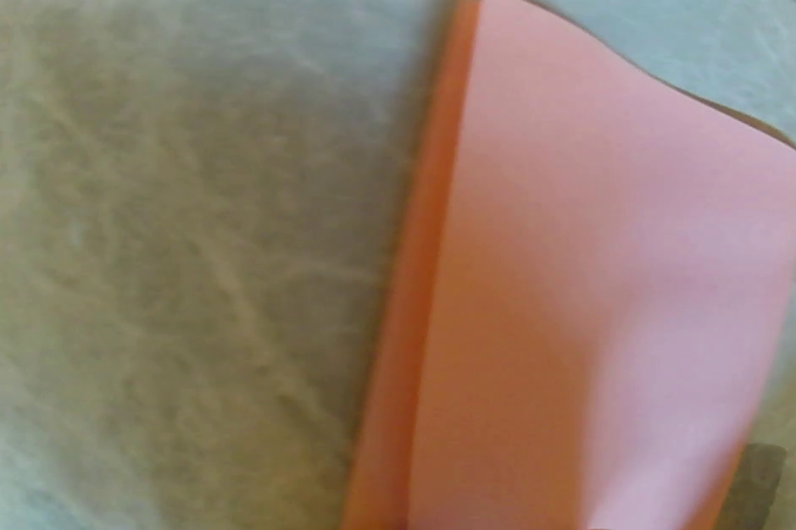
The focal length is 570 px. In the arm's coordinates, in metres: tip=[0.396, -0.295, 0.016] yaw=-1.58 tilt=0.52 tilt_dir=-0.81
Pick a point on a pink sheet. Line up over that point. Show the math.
Pink sheet: at (603, 235)
Spot straight below the gripper: (435, 517)
Gap right in the picture ~ 0.032 m
Gap up in the picture ~ 0.049 m
Picture right, in the arm's axes = (cos(yaw), sin(yaw)) = (cos(-1.58), sin(-1.58)) = (-0.009, -1.000)
Picture up, in the arm's axes = (-sin(yaw), cos(yaw)) = (1.000, -0.009)
Move = gap right * picture right + gap up * picture up = 0.032 * (-0.009, -1.000) + 0.049 * (1.000, -0.009) = (0.049, -0.032) m
Goal = tip + move = (0.396, -0.295) + (0.049, -0.032) = (0.445, -0.327) m
Distance to move = sqrt(0.049**2 + (-0.032)**2) = 0.059 m
Lined up before moving (within 0.02 m)? 0.059 >= 0.02, so no
